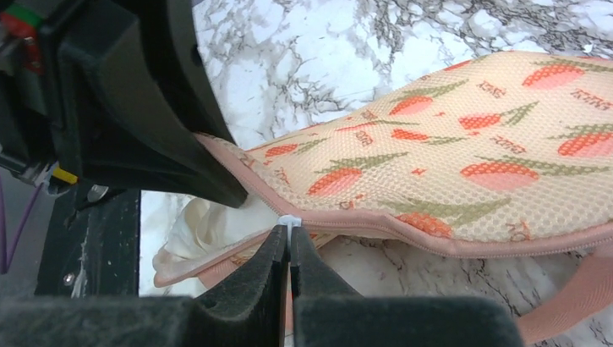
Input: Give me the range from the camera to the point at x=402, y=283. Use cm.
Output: ~22.2 centimetres.
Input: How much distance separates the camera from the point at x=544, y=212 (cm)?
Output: ~13.2 centimetres.
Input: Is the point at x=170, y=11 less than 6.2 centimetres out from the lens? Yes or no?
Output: No.
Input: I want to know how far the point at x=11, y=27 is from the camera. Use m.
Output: ~0.090 metres.
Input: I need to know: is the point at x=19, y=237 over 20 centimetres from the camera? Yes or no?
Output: Yes.
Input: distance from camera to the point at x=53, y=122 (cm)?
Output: ~12.3 centimetres.
